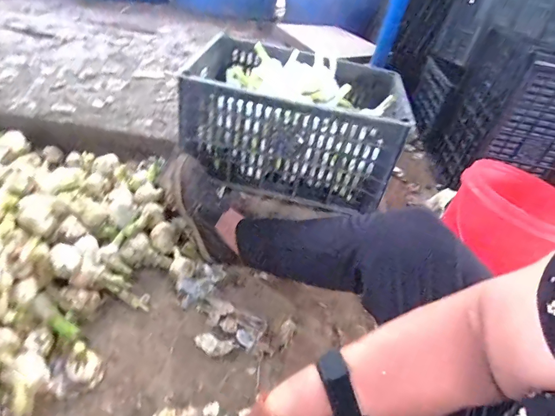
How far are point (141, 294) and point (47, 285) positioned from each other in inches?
6.08

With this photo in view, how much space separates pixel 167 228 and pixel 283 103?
1.118 ft

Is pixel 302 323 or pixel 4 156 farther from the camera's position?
pixel 4 156

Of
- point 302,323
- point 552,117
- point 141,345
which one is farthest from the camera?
point 552,117

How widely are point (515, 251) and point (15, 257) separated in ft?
2.91

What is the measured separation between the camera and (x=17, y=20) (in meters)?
1.41

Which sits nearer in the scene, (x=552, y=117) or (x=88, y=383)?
(x=88, y=383)

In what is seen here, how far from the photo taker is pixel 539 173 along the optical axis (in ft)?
3.26

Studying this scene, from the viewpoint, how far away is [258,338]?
0.66 meters

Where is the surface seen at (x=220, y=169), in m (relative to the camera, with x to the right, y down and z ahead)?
(-0.118, -0.080, 0.783)

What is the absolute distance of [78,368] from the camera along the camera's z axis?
571mm

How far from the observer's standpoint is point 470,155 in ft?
3.38

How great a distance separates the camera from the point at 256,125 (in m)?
0.71

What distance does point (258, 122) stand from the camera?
71.0cm

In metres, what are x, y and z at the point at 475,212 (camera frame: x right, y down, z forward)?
(0.392, 0.009, 0.752)

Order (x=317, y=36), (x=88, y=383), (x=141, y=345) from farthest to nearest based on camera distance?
(x=317, y=36), (x=141, y=345), (x=88, y=383)

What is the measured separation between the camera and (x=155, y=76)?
1.17 metres

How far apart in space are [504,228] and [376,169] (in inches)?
10.84

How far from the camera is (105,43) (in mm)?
1375

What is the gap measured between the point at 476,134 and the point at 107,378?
99.9cm

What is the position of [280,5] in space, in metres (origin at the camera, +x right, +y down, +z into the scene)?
(0.014, -1.066, 2.005)

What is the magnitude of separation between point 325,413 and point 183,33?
4.872ft
